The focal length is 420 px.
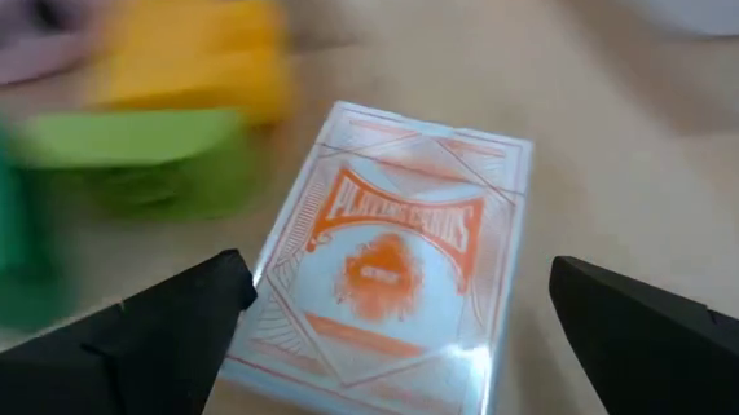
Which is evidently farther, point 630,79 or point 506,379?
point 630,79

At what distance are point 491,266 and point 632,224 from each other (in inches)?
1.72

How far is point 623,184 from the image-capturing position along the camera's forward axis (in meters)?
0.12

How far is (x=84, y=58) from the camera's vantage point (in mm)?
148

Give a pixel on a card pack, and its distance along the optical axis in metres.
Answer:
[386,263], 0.111 metres

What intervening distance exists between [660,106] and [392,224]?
101mm

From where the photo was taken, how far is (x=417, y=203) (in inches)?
4.67

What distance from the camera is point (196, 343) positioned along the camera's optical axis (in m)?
0.08

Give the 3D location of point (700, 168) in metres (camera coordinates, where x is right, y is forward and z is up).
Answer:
(0.100, 0.128, 0.012)

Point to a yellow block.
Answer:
[192,54]

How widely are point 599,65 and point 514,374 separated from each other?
0.11 metres

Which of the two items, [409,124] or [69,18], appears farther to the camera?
[69,18]

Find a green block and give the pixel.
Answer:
(140, 159)

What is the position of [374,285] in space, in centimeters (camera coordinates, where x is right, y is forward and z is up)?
(0.1, 10.8, -2.0)

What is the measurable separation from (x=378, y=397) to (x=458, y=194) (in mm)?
58

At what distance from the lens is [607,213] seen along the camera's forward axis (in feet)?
0.39

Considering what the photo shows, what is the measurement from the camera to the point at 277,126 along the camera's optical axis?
132mm

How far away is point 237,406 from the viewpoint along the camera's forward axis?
94mm

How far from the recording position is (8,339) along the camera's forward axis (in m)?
0.10

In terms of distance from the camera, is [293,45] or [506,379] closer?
[506,379]
